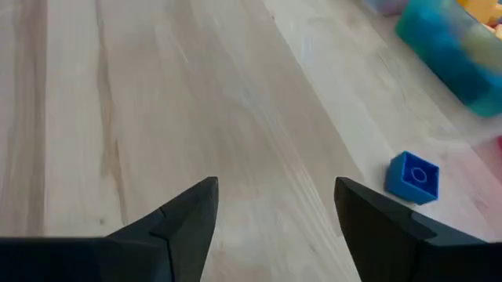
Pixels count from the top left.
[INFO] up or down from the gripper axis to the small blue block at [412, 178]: Down
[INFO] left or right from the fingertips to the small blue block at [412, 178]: Right
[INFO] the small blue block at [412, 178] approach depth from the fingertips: 3.4in
